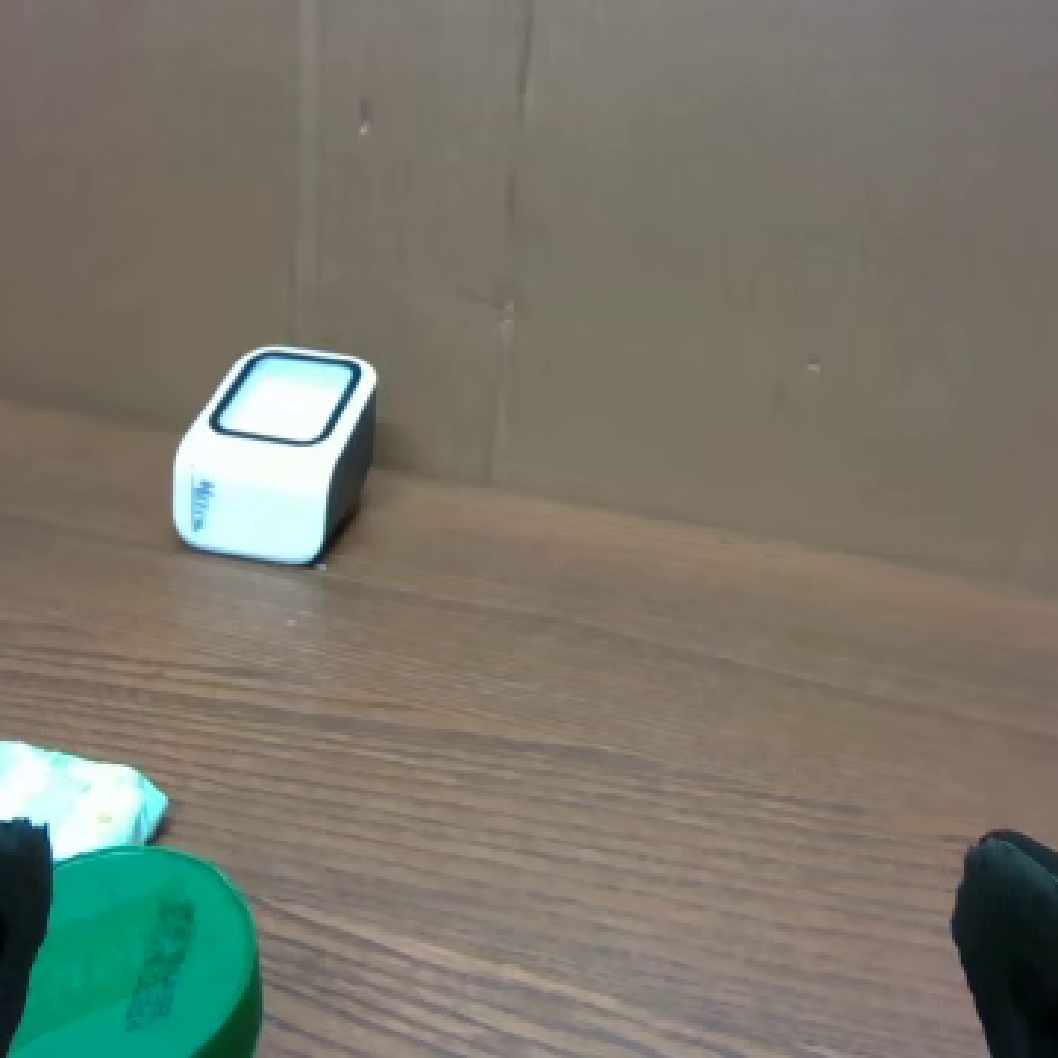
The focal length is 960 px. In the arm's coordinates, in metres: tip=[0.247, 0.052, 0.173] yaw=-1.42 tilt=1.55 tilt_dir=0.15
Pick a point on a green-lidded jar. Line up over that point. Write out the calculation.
Green-lidded jar: pixel (145, 974)
Going straight down, the gripper lands: below the image
Offset right in the image ≈ -0.066 m
Offset up in the image ≈ 0.066 m
Image right, in the arm's axes = (cos(yaw), sin(yaw)) = (cos(-1.42), sin(-1.42)) = (0.150, -0.989)
Image up, in the arm's axes = (-sin(yaw), cos(yaw)) = (0.989, 0.150)
Move = offset right * image right + offset up * image up = -0.066 * (0.150, -0.989) + 0.066 * (0.989, 0.150) = (0.055, 0.075) m
Target = tip + move = (0.247, 0.052) + (0.055, 0.075) = (0.302, 0.127) m
Distance to move = sqrt(0.055^2 + 0.075^2) = 0.093 m
Lined up to begin with (within 0.02 m)? 0.093 >= 0.02, so no
